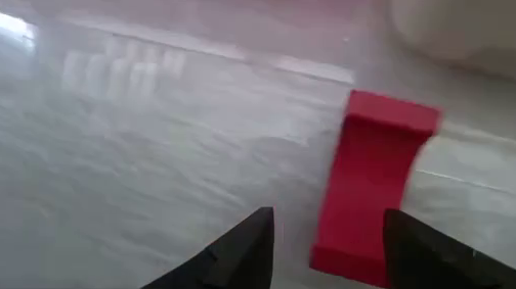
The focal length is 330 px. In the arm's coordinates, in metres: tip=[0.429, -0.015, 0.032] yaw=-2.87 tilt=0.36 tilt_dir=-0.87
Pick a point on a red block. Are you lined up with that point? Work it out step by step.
Red block: pixel (371, 190)
Spot straight below the gripper: (333, 217)
Error right in the picture ≈ 0.013 m
Error up in the picture ≈ 0.009 m
Picture right, in the arm's axes = (cos(yaw), sin(yaw)) = (cos(-2.87), sin(-2.87)) = (-0.963, -0.268)
Picture up, in the arm's axes = (-sin(yaw), cos(yaw)) = (0.268, -0.963)
Move = error right · picture right + error up · picture up = 0.013 · (-0.963, -0.268) + 0.009 · (0.268, -0.963) = (-0.010, -0.012) m
New position = tip + move = (0.429, -0.015) + (-0.010, -0.012) = (0.419, -0.027) m
Length of the move = √((-0.010)² + (-0.012)²) = 0.016 m
Lined up (within 0.02 m)? 0.016 < 0.02, so yes
